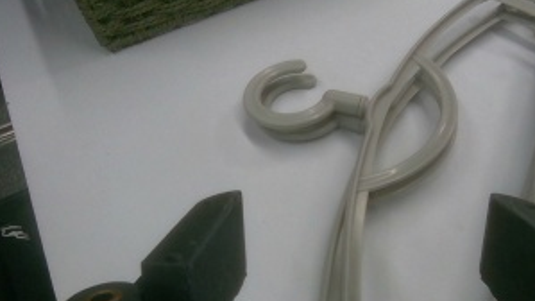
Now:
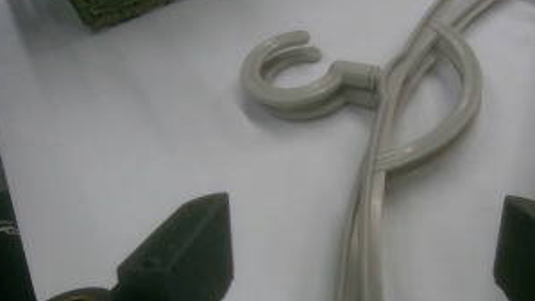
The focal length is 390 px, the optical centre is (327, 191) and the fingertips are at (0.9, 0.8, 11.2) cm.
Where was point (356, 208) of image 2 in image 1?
[342, 221]
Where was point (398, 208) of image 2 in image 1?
[378, 225]
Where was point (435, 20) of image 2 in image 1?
[419, 55]
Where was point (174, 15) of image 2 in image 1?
[183, 38]
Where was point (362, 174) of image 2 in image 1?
[348, 193]
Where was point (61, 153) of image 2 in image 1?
[78, 163]
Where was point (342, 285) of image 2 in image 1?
[326, 290]
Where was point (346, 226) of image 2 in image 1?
[332, 238]
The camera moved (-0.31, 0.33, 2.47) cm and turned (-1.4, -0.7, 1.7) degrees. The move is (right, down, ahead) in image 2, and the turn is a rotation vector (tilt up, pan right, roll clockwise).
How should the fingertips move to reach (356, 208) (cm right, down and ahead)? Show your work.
In image 1: (342, 221)
Lens distortion: small
Without the rotation = (342, 221) rotated by (1.4, 0.7, -1.7) degrees = (347, 211)
Disparity in x = 347 - 356 = -9 px, too small to triangulate
Depth by eye ≈ 17.9 cm
Right of the camera = (x - centre x) * depth / focal length = (356 - 327) * 17.9 / 390 = 1.3 cm
Down from the camera = (y - centre y) * depth / focal length = (208 - 191) * 17.9 / 390 = 0.8 cm
Offset = (right, down, depth) - fingertips = (1.3, 0.8, 17.9) - (0.9, 0.8, 11.2) = (0.4, 0.0, 6.7) cm
Between the fingers? no
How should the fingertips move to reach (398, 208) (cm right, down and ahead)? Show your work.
In image 1: (378, 225)
Lens distortion: small
Without the rotation = (378, 225) rotated by (1.4, 0.7, -1.7) degrees = (384, 214)
Disparity in x = 384 - 398 = -14 px
Pixels from centre = 384 - 327 = 57 px
Depth = (focal length * move right - pixels from centre * move ahead) / disparity = (390 * (-0.31) - 57 * 2.47) / (-14) = (-120.9 - 140.79) / (-14) = -261.69 / (-14) = 18.7 cm
Right of the camera = (x - centre x) * depth / focal length = (398 - 327) * 18.7 / 390 = 3.4 cm
Down from the camera = (y - centre y) * depth / focal length = (208 - 191) * 18.7 / 390 = 0.8 cm
Offset = (right, down, depth) - fingertips = (3.4, 0.8, 18.7) - (0.9, 0.8, 11.2) = (2.5, 0.0, 7.5) cm
Between the fingers? no
